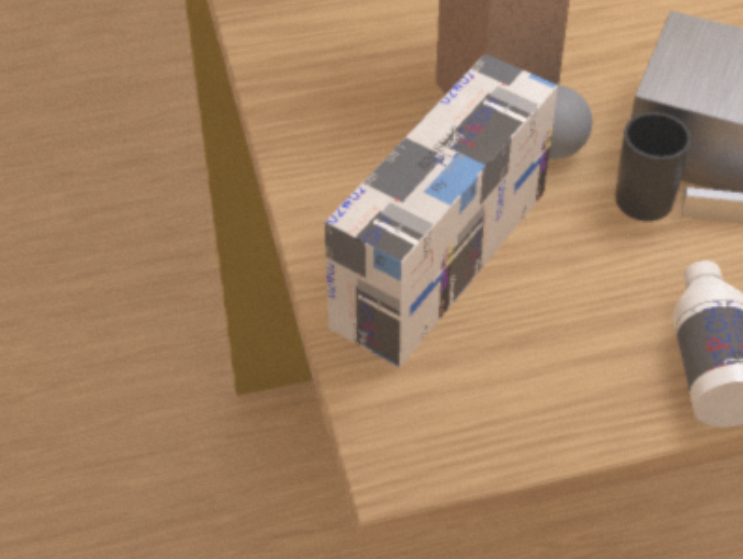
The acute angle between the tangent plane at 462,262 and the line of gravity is 0 deg.
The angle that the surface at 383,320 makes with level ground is 90 deg.
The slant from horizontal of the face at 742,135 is 89 deg.
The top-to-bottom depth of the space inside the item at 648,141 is 7.8 cm.
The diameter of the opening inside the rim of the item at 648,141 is 5.0 cm.
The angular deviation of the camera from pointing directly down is 39 deg.
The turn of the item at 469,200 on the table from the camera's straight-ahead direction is 35 deg.
